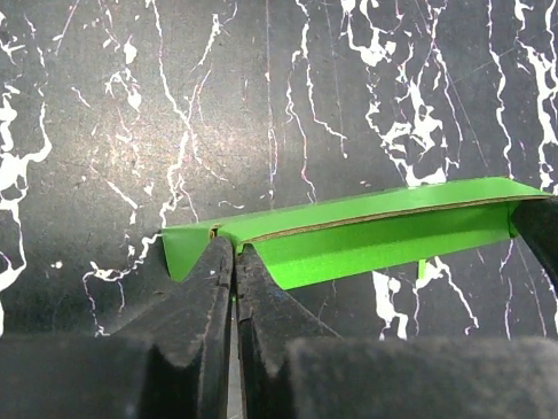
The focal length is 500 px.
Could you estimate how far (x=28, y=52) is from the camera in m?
0.21

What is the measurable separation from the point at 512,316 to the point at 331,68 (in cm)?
18.7

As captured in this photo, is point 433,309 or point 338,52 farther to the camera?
point 433,309

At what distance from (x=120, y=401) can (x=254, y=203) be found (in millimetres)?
216

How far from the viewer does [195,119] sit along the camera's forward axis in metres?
0.24

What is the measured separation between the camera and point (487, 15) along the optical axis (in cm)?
31.3

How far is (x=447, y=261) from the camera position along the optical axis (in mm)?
295

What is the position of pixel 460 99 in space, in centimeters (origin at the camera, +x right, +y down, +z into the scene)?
(10.8, -6.6, 30.2)

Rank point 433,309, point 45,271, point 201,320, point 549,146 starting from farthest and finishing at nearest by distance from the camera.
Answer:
point 549,146, point 433,309, point 45,271, point 201,320

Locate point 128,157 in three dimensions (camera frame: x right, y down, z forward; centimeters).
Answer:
(-6.9, -2.4, 22.3)

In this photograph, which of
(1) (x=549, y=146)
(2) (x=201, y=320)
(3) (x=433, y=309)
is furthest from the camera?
(1) (x=549, y=146)

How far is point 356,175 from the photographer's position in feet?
0.89

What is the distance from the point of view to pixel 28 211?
205 mm

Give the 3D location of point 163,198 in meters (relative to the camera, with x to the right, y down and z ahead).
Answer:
(-0.054, -0.005, 0.229)

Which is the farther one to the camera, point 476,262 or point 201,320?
point 476,262

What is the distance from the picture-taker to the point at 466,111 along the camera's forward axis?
304mm

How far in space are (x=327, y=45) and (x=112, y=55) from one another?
113 millimetres

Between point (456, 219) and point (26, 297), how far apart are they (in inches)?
6.94

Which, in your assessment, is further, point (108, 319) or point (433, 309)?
point (433, 309)

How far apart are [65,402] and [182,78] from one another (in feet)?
0.72

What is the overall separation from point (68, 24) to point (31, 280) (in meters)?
0.11

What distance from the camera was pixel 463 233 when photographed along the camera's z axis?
0.616 ft

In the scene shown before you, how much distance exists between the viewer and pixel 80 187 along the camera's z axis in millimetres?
214
